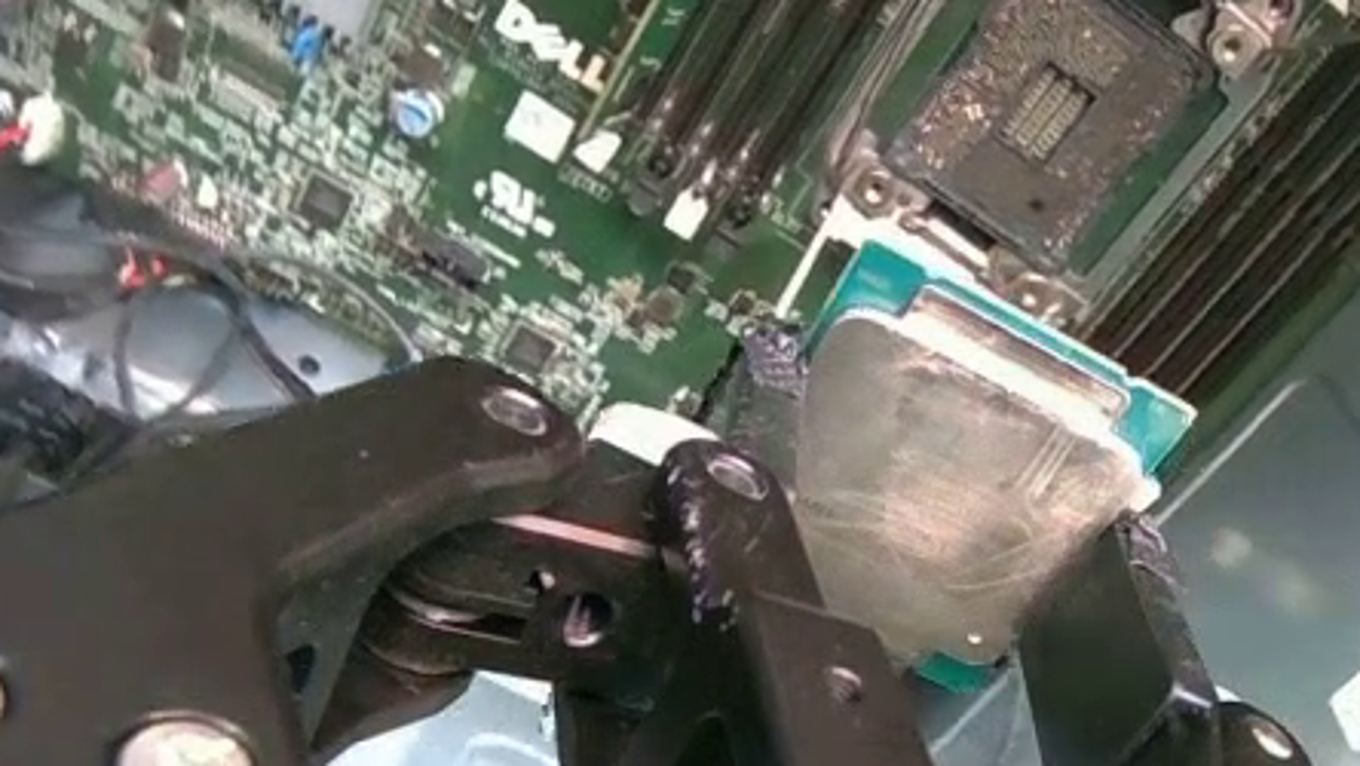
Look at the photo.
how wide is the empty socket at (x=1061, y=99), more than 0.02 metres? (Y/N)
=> Y
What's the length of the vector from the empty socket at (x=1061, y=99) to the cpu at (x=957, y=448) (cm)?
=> I'd say 16.5 centimetres.
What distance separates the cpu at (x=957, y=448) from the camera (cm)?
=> About 14.2 centimetres from the camera.
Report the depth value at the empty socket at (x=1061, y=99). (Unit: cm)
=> Around 27.4 centimetres.
